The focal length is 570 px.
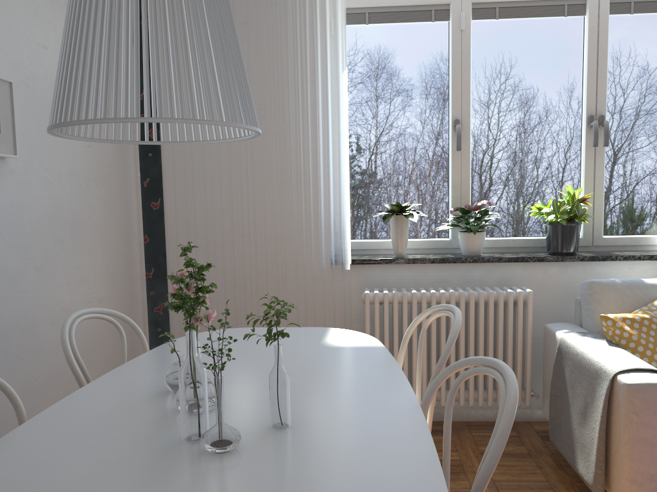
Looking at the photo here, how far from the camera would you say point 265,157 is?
307 cm

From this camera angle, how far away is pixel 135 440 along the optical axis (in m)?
1.20

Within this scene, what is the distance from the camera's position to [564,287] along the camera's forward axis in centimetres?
313

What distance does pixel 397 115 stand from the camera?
3.34 m

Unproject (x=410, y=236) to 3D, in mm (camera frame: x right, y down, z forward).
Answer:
(494, -115, 3405)

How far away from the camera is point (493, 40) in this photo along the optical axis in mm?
3261

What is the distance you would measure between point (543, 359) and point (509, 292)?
0.53 meters

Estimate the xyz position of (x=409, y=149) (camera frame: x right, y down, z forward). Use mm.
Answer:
(478, -628, 3353)

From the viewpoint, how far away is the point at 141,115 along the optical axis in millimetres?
3169

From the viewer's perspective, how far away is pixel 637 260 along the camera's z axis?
10.0 feet

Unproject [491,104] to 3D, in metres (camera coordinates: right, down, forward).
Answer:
(0.95, -0.88, 3.30)

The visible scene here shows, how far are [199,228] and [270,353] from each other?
4.76 ft

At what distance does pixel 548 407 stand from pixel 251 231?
5.94ft

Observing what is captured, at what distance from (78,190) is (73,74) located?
6.64 feet

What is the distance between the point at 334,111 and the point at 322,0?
1.87ft

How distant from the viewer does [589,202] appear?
329 cm

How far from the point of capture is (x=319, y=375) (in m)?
1.62

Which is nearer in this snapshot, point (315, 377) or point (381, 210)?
point (315, 377)

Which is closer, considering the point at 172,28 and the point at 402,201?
the point at 172,28

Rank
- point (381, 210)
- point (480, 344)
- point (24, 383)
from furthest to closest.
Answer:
point (381, 210) → point (480, 344) → point (24, 383)

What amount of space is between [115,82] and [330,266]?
2481 millimetres

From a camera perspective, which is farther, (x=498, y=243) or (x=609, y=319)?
(x=498, y=243)

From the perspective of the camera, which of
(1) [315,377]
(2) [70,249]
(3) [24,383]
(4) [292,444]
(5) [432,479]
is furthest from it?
(2) [70,249]
